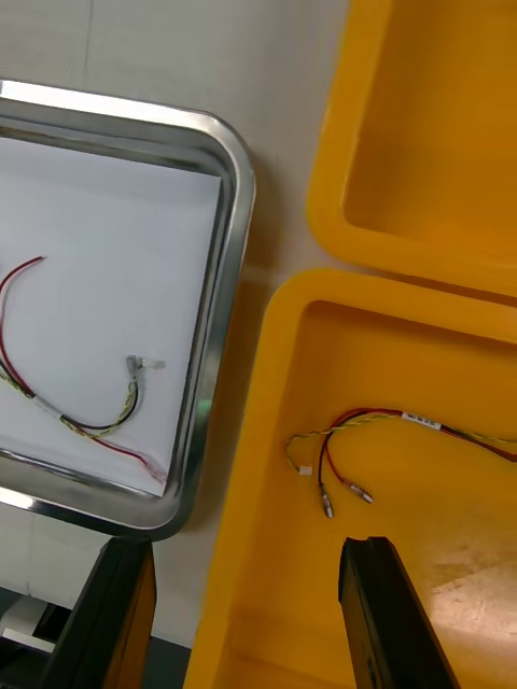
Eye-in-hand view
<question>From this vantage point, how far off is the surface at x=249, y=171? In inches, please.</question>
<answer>Roughly 8.6 in.</answer>
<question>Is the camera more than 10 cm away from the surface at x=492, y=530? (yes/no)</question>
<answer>Yes</answer>
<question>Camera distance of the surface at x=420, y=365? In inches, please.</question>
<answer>Approximately 9.9 in.</answer>
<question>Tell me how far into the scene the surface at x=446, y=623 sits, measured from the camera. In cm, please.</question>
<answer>Approximately 27.9 cm.</answer>
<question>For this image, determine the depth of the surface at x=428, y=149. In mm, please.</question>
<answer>I'd say 232 mm.</answer>
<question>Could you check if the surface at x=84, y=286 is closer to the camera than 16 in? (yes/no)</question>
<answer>Yes</answer>
